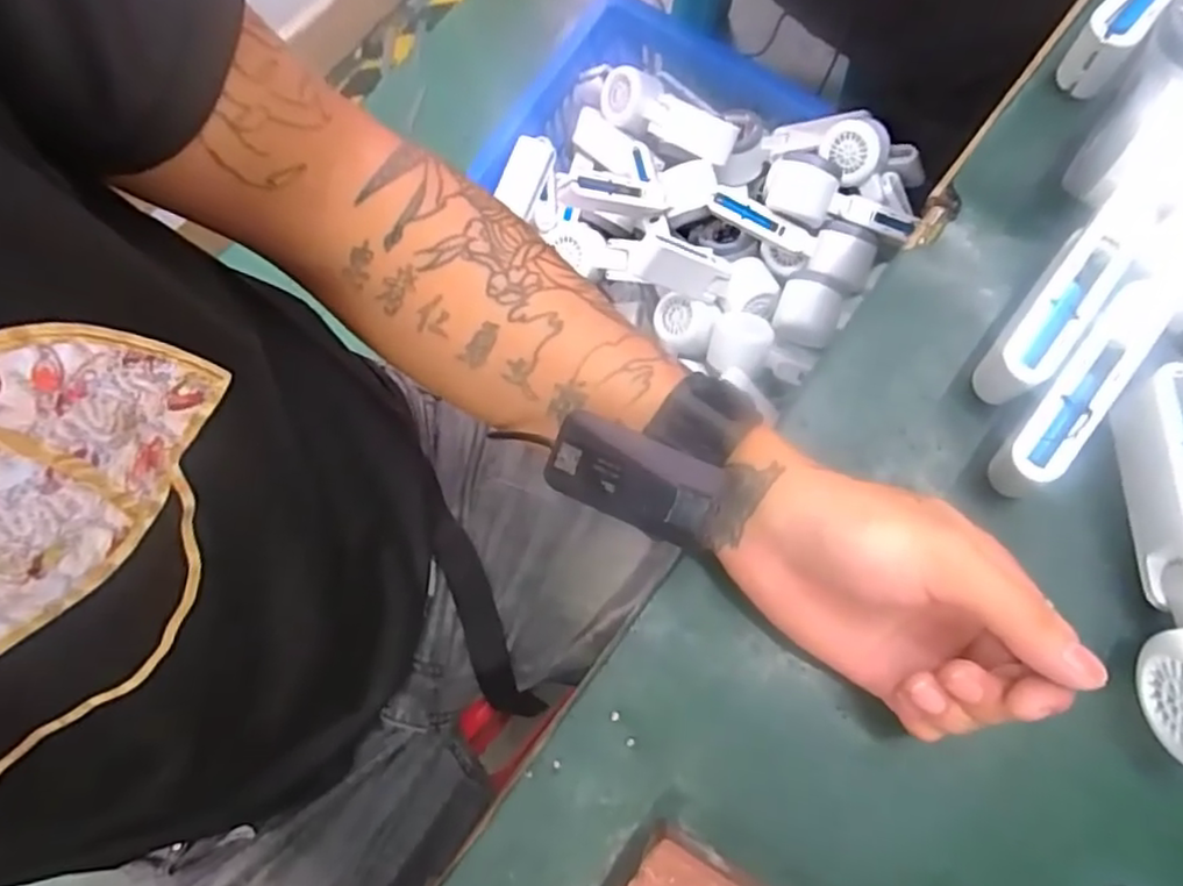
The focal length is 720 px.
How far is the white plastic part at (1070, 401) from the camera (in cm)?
32.6
